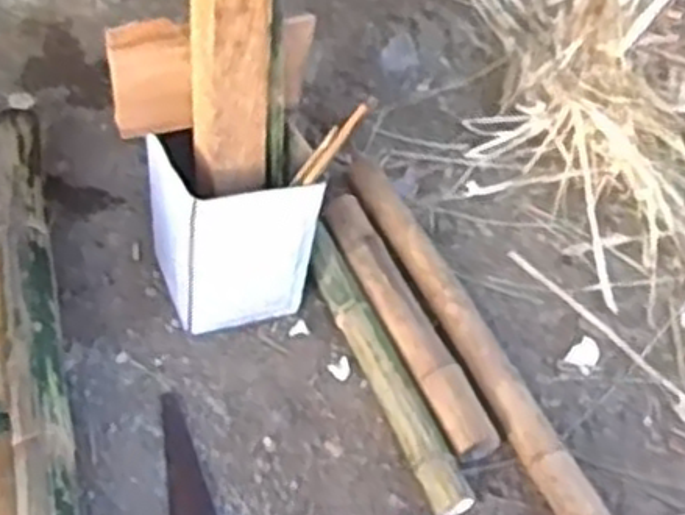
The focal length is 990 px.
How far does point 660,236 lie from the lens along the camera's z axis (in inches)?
86.15

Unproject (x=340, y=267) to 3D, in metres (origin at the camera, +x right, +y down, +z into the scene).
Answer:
(-0.006, 0.021, 1.944)

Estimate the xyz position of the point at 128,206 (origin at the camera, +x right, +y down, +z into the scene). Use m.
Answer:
(-0.442, -0.107, 2.043)

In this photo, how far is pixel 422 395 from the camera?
1799 mm

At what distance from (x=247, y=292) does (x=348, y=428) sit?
31.1 cm

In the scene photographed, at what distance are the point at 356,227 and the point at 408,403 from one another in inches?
14.87

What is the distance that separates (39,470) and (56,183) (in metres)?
0.748

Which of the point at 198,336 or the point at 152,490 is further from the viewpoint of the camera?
the point at 198,336

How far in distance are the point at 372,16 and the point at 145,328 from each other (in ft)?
3.654

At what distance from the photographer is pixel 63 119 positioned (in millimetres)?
2208

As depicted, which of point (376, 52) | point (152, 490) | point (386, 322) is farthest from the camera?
point (376, 52)

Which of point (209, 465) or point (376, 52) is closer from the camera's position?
point (209, 465)

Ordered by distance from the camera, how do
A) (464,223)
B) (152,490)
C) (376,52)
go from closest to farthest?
1. (152,490)
2. (464,223)
3. (376,52)

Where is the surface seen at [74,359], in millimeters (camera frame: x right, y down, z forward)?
(-496, 187, 1791)

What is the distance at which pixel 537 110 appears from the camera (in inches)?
94.05

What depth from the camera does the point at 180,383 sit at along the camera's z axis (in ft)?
5.896

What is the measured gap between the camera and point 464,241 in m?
2.087

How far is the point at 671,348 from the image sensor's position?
2.057 metres

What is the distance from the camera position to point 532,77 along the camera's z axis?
2.454 meters

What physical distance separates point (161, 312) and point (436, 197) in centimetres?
66.4

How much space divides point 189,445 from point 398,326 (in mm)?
448

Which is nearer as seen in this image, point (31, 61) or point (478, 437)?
point (478, 437)

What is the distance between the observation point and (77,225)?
202.0cm
